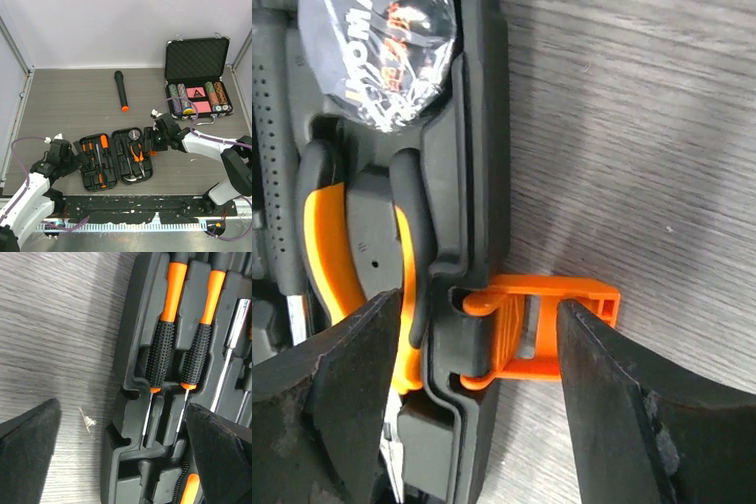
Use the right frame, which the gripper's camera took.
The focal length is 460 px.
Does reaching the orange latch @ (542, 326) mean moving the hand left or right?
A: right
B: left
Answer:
A
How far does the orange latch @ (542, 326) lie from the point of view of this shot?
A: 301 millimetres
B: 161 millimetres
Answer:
B
